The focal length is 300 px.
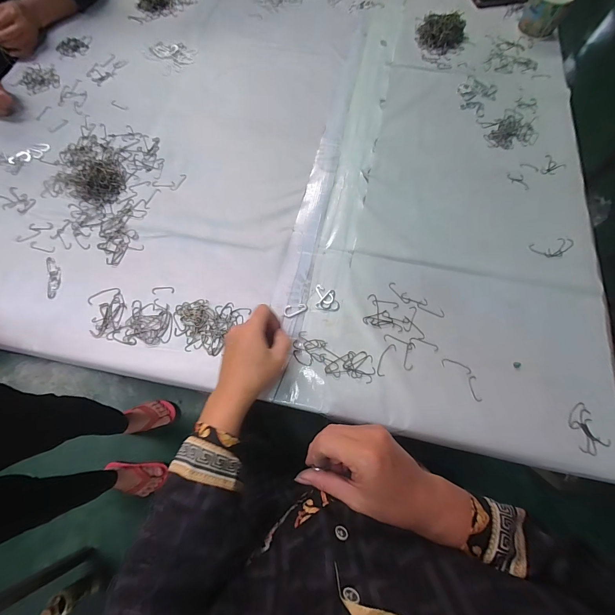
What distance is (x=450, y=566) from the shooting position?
220 millimetres

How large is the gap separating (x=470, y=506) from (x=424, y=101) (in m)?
0.71

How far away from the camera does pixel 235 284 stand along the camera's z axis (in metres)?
0.48

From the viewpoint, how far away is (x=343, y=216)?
529mm

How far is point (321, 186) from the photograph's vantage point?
55.1 cm

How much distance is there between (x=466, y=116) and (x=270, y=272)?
52.1 cm

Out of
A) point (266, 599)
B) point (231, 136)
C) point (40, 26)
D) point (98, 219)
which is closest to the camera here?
point (266, 599)

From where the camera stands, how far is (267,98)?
2.138ft

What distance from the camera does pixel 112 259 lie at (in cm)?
50.1

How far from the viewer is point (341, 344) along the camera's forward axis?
445 mm

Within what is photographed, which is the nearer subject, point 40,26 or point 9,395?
point 9,395

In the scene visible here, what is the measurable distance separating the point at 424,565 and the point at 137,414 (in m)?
1.15

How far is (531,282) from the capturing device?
0.46m

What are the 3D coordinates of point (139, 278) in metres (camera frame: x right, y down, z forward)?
(-0.273, -0.047, 0.488)

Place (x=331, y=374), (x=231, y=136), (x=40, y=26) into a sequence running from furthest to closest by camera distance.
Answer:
(x=40, y=26), (x=231, y=136), (x=331, y=374)

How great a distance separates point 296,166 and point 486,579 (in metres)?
0.60

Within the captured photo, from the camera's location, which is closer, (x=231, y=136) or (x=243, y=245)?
(x=243, y=245)

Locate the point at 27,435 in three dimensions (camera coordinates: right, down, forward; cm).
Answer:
(-63.2, 29.0, 68.0)

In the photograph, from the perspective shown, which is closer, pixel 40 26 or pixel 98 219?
pixel 98 219

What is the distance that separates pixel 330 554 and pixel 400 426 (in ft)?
0.58

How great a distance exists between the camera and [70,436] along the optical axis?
813 millimetres

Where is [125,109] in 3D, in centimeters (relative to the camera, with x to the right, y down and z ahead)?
(-38.8, -42.2, 64.0)

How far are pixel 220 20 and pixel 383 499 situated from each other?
3.431 feet
